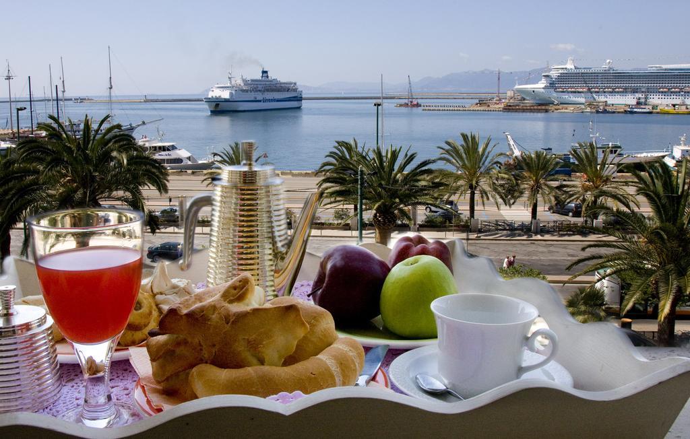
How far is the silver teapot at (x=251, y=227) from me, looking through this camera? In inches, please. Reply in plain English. Seen from the camera, the silver teapot at (x=251, y=227) lies at a depth of 35.9 inches.
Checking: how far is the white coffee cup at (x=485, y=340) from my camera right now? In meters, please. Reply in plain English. In this image, the depth of the white coffee cup at (x=485, y=340) is roughly 0.781 meters.
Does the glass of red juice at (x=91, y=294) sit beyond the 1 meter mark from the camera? No.
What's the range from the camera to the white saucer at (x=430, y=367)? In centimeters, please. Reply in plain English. Along the camera's viewing axis, the white saucer at (x=430, y=367) is 83.0 centimeters out.
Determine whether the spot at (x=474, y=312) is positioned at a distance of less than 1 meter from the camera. Yes.
